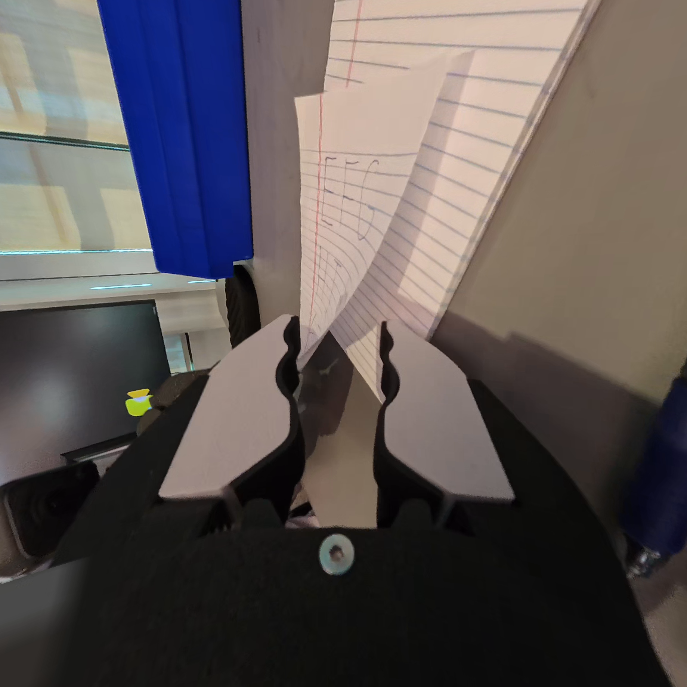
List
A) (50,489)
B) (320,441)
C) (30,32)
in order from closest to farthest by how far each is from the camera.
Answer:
1. (50,489)
2. (320,441)
3. (30,32)

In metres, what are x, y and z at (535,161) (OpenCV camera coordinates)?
(0.053, -0.050, 0.084)

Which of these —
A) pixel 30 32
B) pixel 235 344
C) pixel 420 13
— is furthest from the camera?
pixel 30 32

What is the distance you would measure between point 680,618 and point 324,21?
26.3cm

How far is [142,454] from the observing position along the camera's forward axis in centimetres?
6.7

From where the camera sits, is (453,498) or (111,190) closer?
(453,498)

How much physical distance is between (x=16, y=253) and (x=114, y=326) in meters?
1.484

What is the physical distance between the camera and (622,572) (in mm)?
51

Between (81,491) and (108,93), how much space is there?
9.373 ft

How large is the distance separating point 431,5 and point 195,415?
0.483 feet

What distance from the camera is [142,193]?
0.267 meters

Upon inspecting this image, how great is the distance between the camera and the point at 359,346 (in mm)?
178

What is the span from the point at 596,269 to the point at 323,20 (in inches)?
7.28

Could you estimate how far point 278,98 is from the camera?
22.1 centimetres

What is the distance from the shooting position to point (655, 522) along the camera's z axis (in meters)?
0.066

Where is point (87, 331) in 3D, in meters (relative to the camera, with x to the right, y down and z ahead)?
(-1.182, -0.055, 1.372)

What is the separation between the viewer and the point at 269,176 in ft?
0.869

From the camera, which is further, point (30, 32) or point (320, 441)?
point (30, 32)

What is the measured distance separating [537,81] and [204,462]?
0.401 feet

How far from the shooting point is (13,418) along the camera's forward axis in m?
1.374

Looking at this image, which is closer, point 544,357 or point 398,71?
point 544,357

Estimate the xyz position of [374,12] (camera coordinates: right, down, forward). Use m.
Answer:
(0.012, -0.132, 0.121)

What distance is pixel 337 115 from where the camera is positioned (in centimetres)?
15.4
